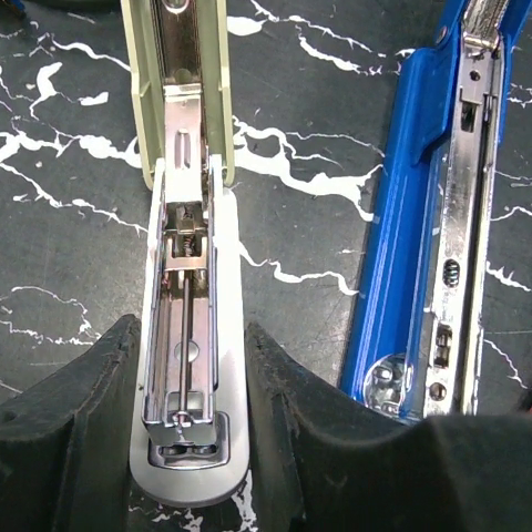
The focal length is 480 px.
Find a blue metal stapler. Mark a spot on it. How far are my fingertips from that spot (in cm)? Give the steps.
Where the fingertips would meet: at (191, 327), depth ~ 14.9 cm
Blue metal stapler: at (415, 331), depth ~ 15.0 cm
Ahead = object depth - fingertip depth = 15.0 - 14.9 = 0.1 cm
Right of the fingertips ~ 7.0 cm
Down from the fingertips ~ 0.2 cm
Straight-line distance = sqrt(ahead**2 + right**2 + down**2) = sqrt(0.1**2 + 7.0**2 + 0.2**2) = 7.0 cm
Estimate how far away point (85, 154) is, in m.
0.182
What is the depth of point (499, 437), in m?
0.033
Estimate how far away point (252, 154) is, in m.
0.184
